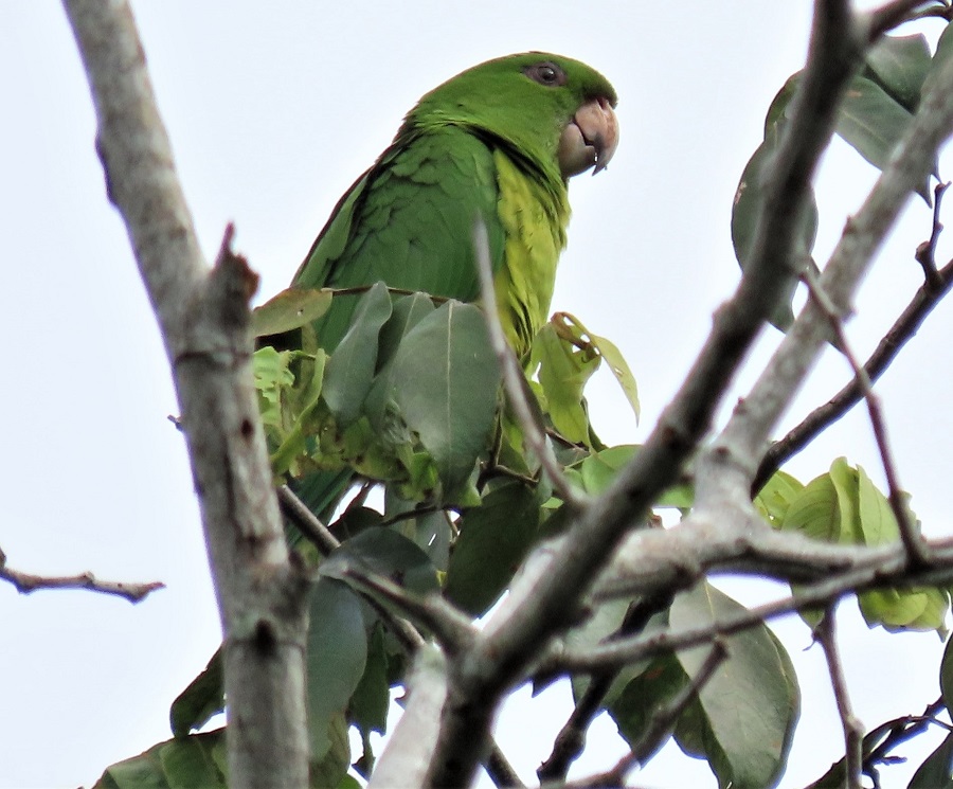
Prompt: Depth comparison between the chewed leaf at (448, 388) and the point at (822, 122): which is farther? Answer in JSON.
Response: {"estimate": "chewed leaf at (448, 388)"}

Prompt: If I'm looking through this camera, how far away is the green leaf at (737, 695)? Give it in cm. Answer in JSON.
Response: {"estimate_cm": 68}

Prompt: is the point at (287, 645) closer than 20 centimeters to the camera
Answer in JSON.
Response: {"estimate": false}

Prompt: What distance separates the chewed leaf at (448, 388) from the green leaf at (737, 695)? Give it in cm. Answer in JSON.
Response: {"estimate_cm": 15}

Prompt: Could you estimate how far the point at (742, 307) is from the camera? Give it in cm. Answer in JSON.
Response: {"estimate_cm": 46}

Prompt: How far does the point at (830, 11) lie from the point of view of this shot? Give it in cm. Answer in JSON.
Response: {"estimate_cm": 45}

